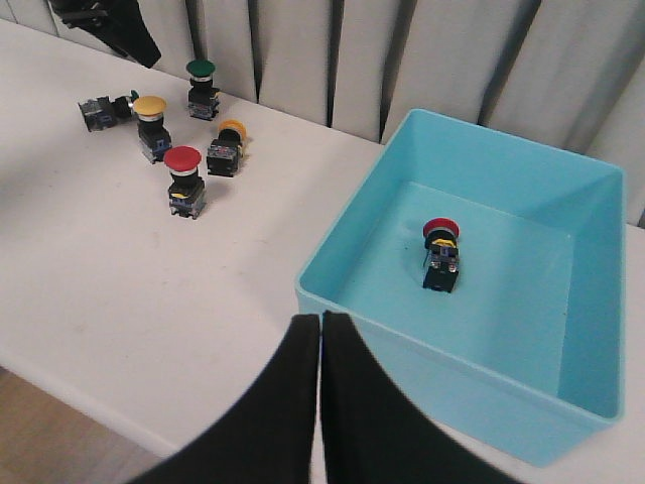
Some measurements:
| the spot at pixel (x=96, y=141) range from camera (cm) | 65 |
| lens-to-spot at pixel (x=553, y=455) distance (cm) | 37 |
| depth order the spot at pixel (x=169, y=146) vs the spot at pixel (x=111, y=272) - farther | spot at pixel (x=169, y=146) |
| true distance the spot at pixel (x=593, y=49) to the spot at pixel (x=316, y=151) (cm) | 34 |
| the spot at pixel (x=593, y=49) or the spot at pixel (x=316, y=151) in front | spot at pixel (x=593, y=49) |
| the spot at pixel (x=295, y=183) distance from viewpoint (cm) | 62 |
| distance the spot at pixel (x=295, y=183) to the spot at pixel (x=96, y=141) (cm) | 27 |
